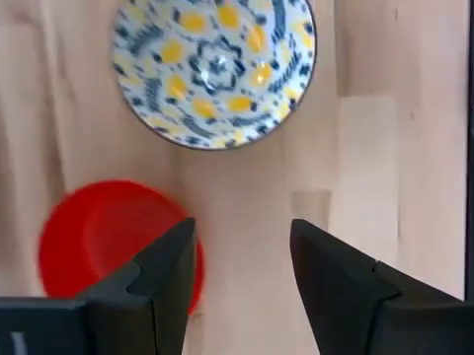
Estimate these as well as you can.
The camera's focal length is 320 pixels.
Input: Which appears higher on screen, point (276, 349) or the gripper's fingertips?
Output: The gripper's fingertips
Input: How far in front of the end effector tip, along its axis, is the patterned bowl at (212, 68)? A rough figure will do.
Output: Approximately 16 centimeters
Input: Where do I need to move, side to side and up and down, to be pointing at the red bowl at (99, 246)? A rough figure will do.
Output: Left by 11 centimeters / down by 9 centimeters
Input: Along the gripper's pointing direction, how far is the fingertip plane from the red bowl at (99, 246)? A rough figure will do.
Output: Approximately 14 centimeters
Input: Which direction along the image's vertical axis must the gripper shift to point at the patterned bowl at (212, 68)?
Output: Up
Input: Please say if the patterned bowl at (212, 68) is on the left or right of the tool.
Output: Left
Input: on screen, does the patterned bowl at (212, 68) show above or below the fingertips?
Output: Above
